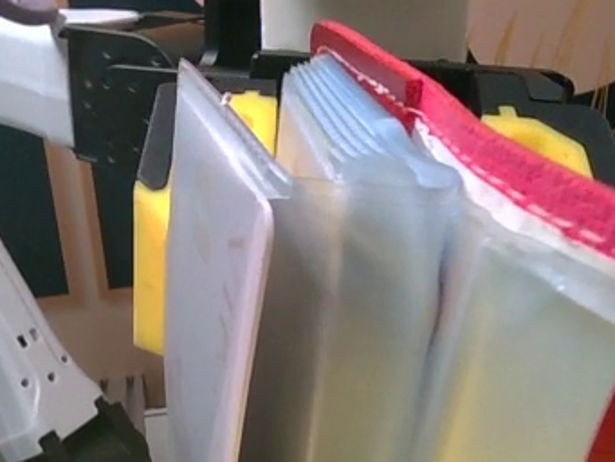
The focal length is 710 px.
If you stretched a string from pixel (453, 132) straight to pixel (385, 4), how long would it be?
106 millimeters
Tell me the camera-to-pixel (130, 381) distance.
780 millimeters
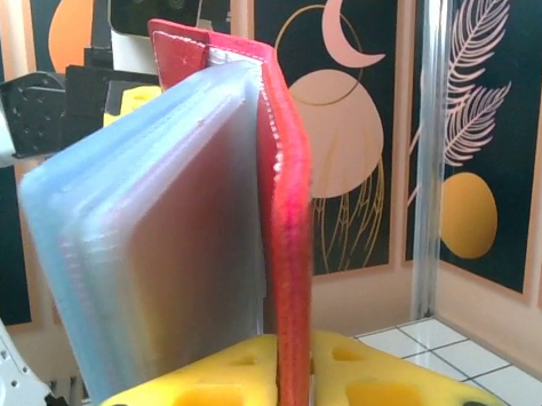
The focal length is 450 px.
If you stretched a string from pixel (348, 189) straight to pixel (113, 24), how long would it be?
755 millimeters
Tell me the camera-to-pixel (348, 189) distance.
931 millimeters
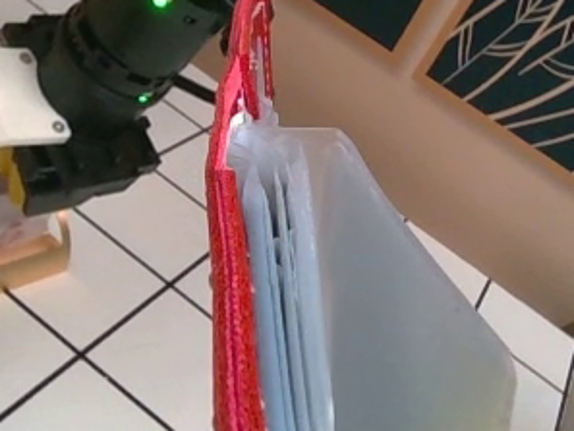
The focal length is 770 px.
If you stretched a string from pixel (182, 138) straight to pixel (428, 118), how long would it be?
264 millimeters
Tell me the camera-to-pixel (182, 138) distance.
703 millimeters
